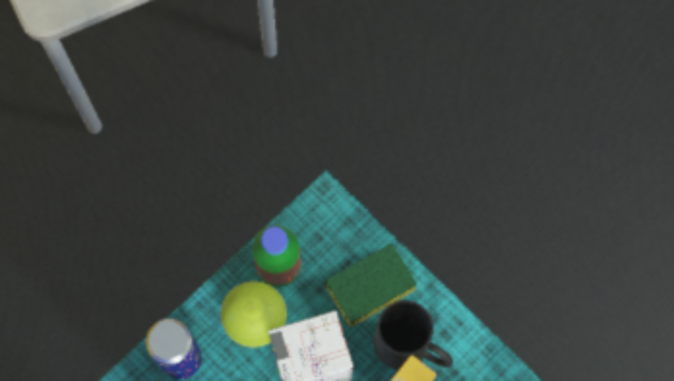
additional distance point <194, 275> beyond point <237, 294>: 0.83 m
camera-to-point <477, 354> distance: 1.55 m
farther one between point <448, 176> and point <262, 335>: point <448, 176>
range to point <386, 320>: 1.53 m
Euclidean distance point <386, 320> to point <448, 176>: 0.90 m
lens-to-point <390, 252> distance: 1.56 m
